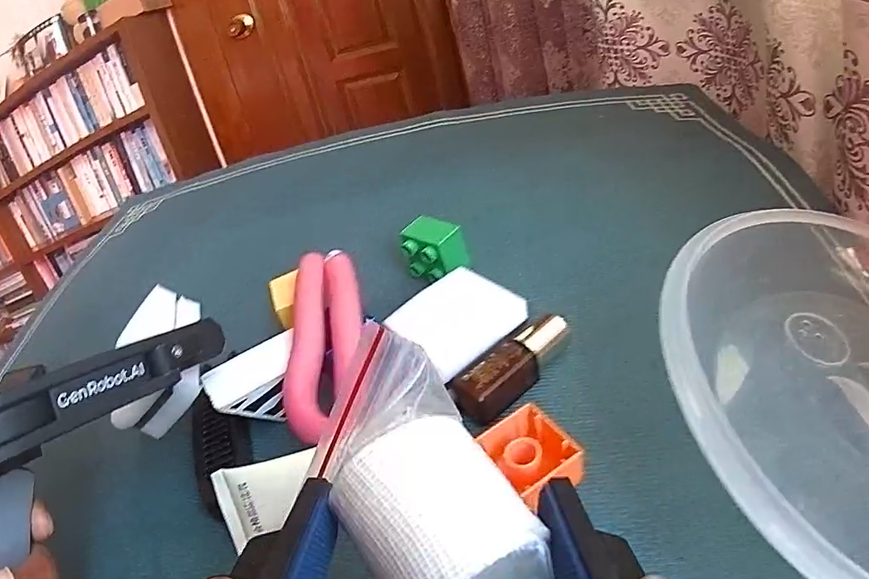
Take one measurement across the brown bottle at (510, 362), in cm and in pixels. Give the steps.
Actual size ≈ 2.4 cm
Opposite edges: (496, 345), (530, 387)
Size in the image = √((530 - 496)² + (387 - 345)²) = 54 px
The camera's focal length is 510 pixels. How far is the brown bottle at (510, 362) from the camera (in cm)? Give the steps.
Distance = focal length · actual size / size in the image = 510 · 2.4 / 54 = 22.7 cm
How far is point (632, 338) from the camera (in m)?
0.23
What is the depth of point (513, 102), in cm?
53.0
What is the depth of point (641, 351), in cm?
22.4
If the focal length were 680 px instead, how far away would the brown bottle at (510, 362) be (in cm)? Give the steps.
Distance = focal length · actual size / size in the image = 680 · 2.4 / 54 = 30.2 cm
